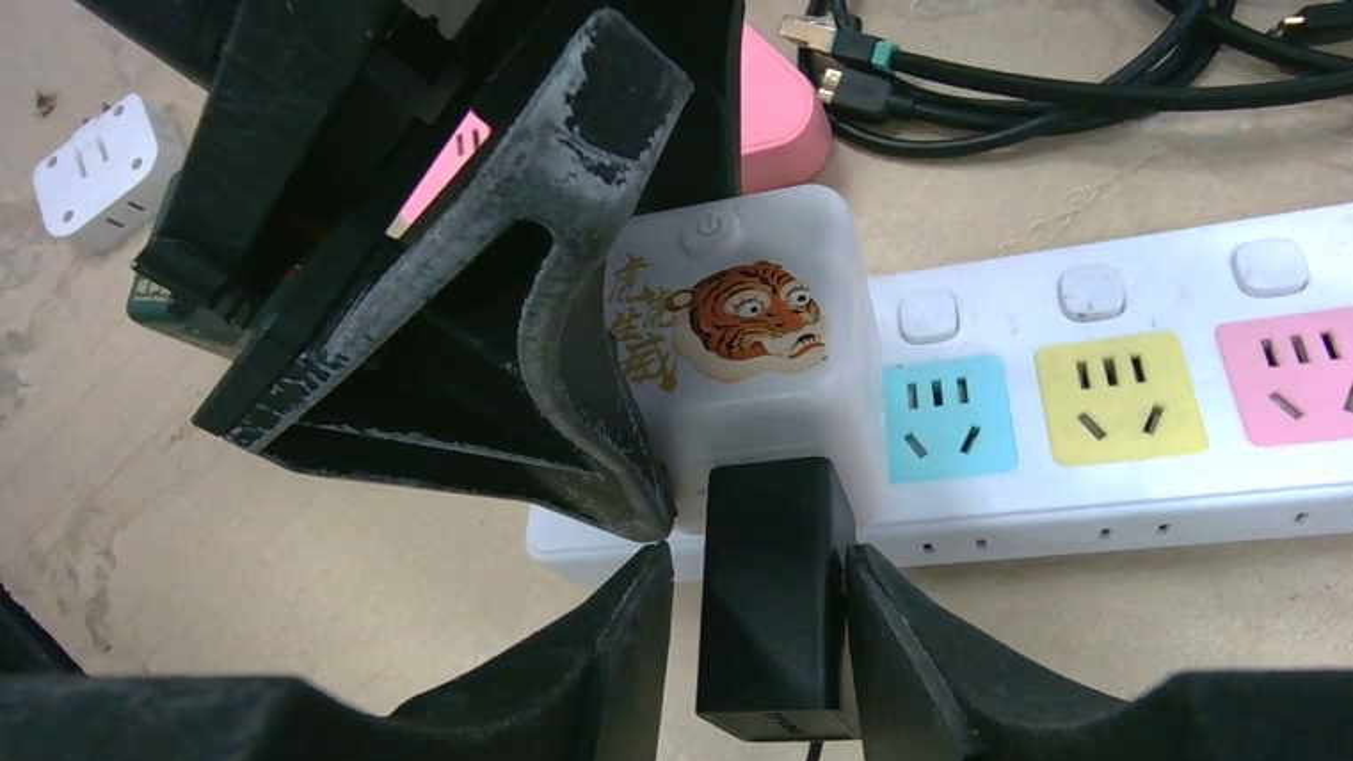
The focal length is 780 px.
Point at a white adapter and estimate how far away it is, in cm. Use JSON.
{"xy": [98, 171], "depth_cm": 33.7}
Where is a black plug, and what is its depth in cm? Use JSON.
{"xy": [776, 585], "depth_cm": 13.8}
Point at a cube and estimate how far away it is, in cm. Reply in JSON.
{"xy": [749, 356], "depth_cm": 14.3}
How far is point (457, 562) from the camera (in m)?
0.261
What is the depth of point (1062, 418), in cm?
18.5
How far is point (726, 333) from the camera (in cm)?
14.7
